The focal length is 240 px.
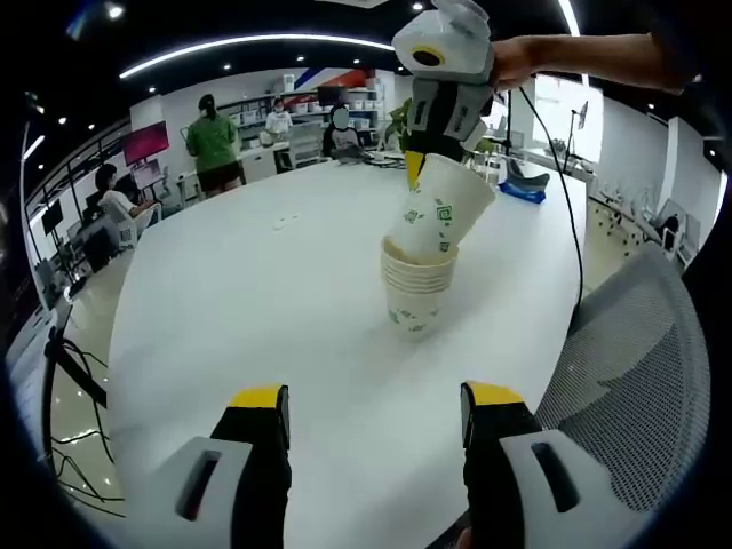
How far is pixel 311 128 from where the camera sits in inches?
98.76

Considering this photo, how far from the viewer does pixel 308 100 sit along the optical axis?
4.18 m

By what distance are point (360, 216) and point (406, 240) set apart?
38.0cm

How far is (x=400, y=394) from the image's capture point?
222mm

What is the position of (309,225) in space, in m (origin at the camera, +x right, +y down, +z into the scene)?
(-0.143, -0.114, 0.534)

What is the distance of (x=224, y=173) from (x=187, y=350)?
2196 millimetres

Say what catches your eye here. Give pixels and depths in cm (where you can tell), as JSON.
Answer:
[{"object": "table", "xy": [229, 297], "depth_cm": 34.4}, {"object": "mesh chair", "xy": [642, 356]}, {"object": "held cup", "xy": [438, 209], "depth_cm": 18.3}]

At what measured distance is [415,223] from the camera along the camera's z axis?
19.6cm

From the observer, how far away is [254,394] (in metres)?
0.09

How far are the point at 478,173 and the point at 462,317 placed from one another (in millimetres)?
707

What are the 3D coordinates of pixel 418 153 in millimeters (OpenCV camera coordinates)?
(44, -117, 209)

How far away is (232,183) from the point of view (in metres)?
1.96

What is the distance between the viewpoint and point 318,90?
3.06 m

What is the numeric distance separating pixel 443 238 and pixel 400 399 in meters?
0.16

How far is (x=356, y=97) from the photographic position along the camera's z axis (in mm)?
4821

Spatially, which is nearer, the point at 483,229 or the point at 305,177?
the point at 483,229

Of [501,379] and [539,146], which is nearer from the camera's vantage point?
[501,379]

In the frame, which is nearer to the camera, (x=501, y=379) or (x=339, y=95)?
(x=501, y=379)
